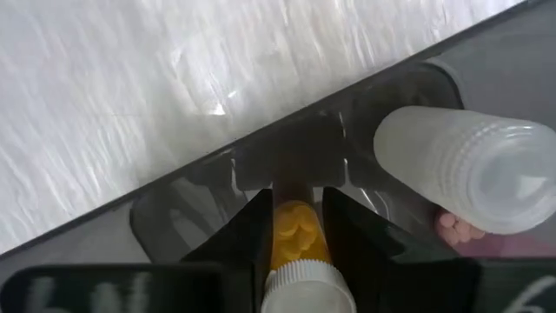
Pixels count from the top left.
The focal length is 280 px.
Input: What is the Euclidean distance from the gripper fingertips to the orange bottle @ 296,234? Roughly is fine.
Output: 1in in a straight line.
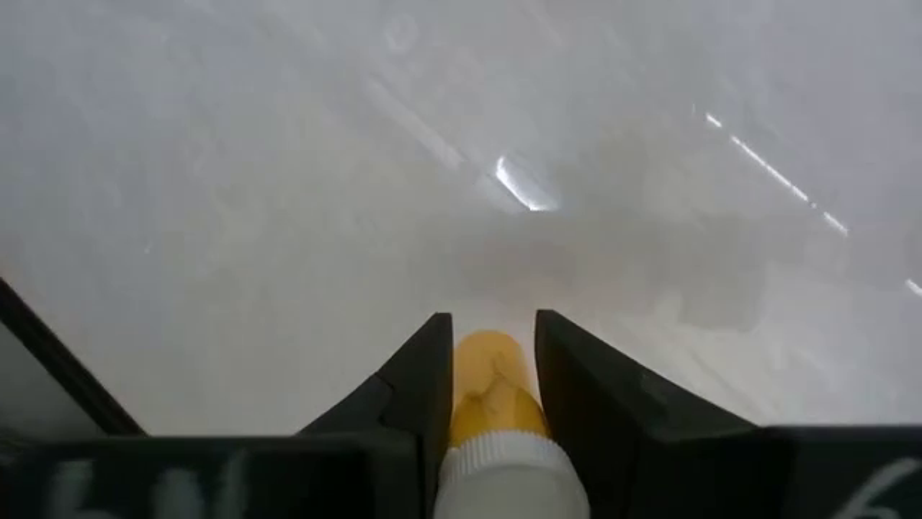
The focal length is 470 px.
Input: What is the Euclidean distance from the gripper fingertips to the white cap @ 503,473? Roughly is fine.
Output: 2in in a straight line.
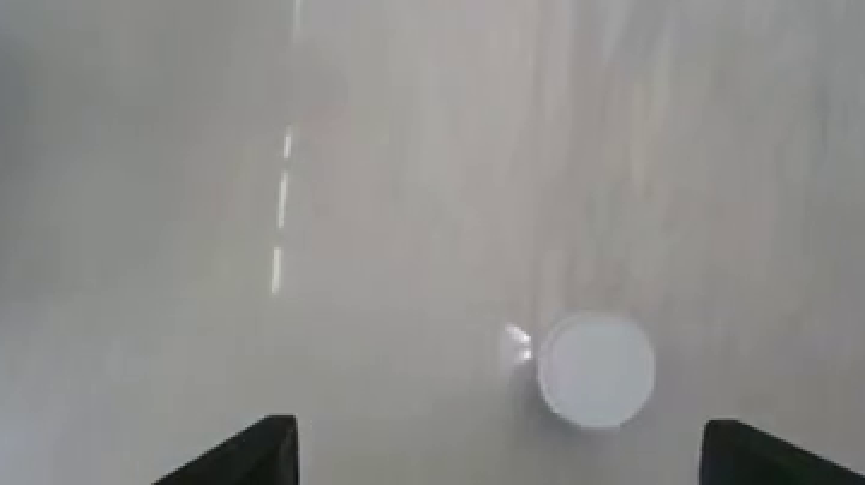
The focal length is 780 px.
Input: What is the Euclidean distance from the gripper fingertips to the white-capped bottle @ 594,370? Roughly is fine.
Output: 3in in a straight line.
